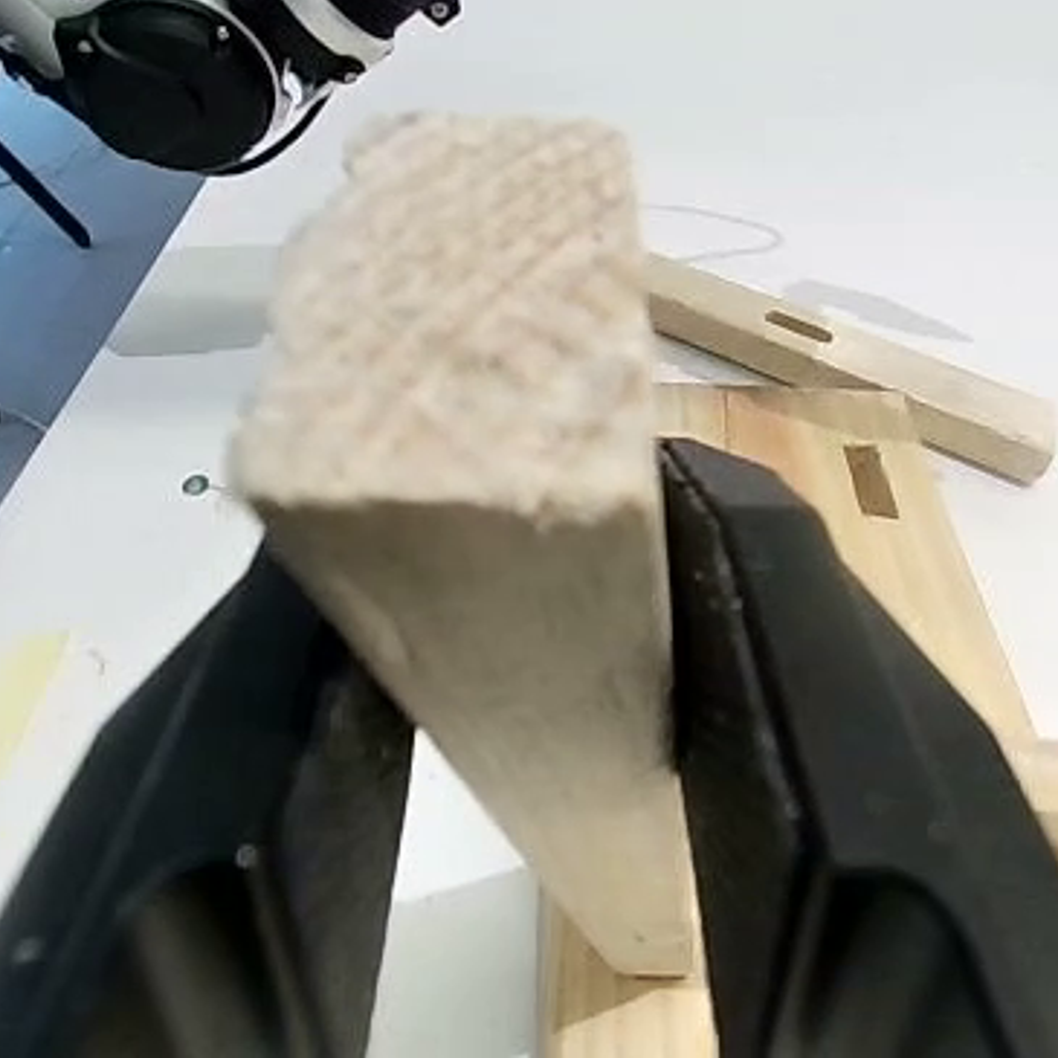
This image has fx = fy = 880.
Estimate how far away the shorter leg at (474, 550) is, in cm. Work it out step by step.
Real span ≈ 2.5 cm
Edges: (285, 563), (664, 538)
Apparent span = sqrt((664 - 285)^2 + (563 - 538)^2) = 380 px
Depth = focal length * real span / apparent span = 880 * 2.5 / 380 = 5.8 cm
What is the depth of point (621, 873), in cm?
12.0
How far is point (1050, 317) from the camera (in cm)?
42.7
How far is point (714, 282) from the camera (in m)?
0.381
